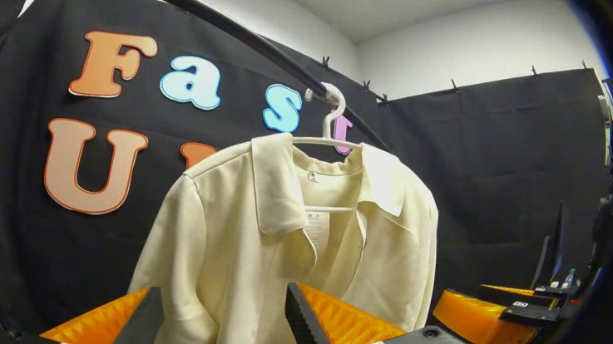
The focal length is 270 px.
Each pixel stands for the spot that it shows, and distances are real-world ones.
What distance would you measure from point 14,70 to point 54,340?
1.04 metres

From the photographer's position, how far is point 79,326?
0.214 feet

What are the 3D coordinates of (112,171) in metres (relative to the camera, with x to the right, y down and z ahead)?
(-0.570, 0.001, 0.639)

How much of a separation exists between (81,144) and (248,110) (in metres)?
0.64

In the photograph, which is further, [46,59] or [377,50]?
[377,50]

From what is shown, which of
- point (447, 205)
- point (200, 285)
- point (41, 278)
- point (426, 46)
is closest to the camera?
point (200, 285)

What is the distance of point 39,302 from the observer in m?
0.43

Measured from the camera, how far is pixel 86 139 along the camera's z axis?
593 mm

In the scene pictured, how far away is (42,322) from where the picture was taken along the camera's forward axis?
0.42 metres

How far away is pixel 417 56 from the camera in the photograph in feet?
6.45

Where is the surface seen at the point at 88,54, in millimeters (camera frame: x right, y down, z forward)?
(-699, -472, 591)

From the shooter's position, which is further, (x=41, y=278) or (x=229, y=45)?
(x=229, y=45)

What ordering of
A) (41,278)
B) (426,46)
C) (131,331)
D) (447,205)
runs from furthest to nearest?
(426,46) > (447,205) > (41,278) > (131,331)

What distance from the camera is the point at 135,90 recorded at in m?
0.72

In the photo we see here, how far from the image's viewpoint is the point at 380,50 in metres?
2.23

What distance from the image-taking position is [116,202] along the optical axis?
63.9 centimetres

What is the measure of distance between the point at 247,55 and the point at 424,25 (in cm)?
196.2

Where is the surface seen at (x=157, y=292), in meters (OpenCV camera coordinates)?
(-0.082, 0.084, 0.125)

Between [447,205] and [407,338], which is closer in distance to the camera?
[407,338]

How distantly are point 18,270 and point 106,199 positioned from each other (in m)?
0.47

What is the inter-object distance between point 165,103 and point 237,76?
344 mm

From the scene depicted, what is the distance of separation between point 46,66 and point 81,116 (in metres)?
0.28

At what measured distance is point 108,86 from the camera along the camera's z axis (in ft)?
2.12
